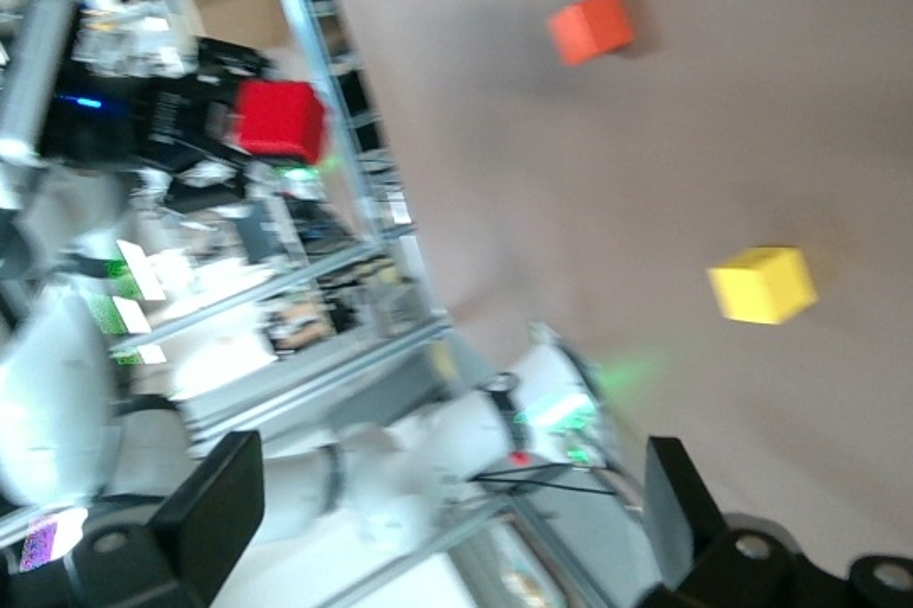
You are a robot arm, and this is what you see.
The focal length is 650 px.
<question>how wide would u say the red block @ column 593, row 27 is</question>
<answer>Roughly 51 mm</answer>
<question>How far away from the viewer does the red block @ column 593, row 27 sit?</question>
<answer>Roughly 605 mm</answer>
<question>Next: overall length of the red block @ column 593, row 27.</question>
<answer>Roughly 72 mm</answer>
